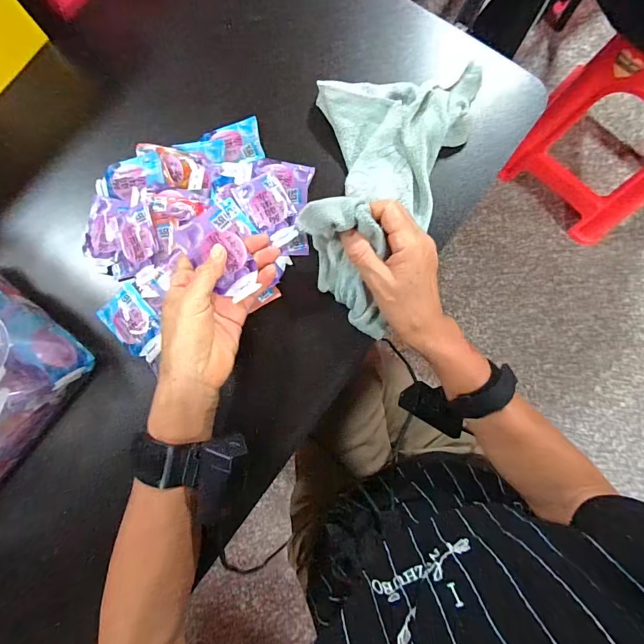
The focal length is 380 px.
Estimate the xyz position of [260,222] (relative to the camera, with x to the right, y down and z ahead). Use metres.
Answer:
(-0.062, -0.100, 0.384)

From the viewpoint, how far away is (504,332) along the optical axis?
1.11 metres

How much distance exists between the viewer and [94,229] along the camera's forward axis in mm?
400

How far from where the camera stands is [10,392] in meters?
0.32

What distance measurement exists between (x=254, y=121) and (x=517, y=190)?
3.404 ft

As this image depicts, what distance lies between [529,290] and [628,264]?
1.000 ft

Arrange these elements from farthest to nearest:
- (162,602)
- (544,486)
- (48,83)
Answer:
(48,83)
(544,486)
(162,602)

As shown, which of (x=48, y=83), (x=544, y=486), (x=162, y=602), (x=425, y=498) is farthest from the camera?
(x=48, y=83)

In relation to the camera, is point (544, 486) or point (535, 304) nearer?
point (544, 486)

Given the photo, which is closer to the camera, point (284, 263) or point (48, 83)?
point (284, 263)

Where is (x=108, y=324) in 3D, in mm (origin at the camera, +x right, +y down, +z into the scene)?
(-215, 2, 383)

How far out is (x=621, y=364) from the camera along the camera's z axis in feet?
3.56

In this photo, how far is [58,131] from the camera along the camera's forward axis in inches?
18.68

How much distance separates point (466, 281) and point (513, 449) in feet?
2.83

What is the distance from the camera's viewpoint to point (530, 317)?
3.642ft

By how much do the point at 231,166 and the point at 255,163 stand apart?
0.03m

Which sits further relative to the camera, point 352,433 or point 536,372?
point 536,372

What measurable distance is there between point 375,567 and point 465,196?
1.06 meters

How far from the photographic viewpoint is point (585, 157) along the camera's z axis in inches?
46.10

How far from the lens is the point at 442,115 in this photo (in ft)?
1.18

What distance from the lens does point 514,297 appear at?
1117 millimetres

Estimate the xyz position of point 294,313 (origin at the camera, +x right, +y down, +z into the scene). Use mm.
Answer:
(-28, -8, 383)

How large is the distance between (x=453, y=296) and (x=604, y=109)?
767mm
